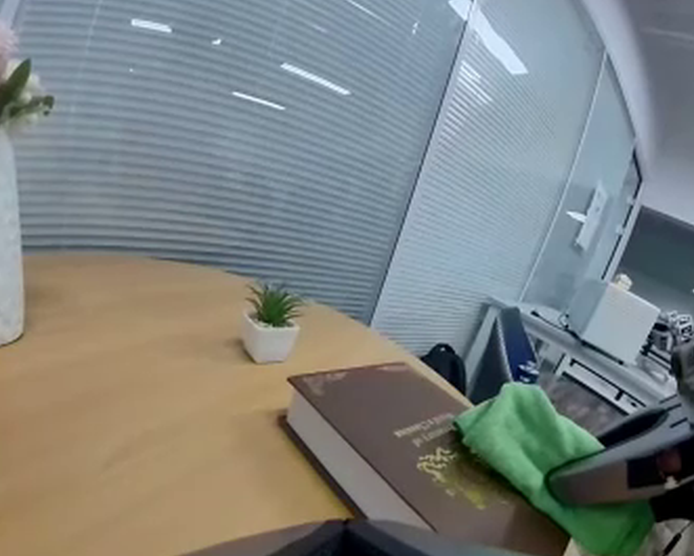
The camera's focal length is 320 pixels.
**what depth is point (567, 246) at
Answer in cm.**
193.5cm

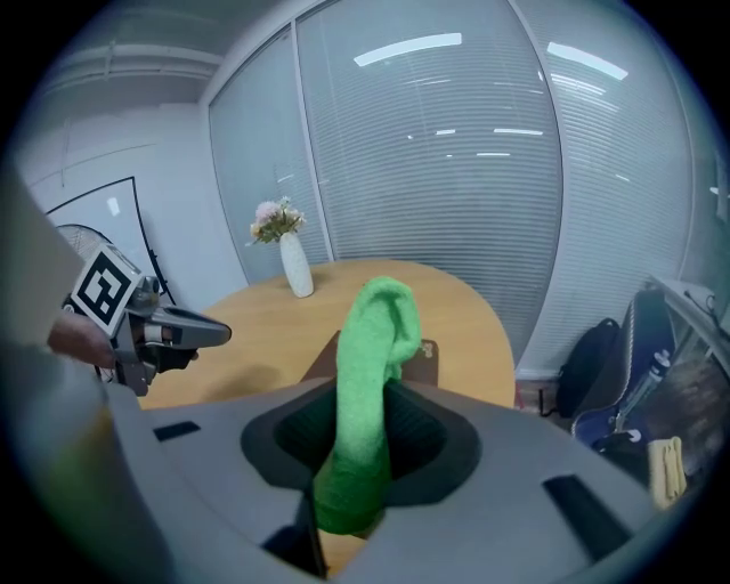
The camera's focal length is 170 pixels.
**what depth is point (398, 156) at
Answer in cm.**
59.8cm

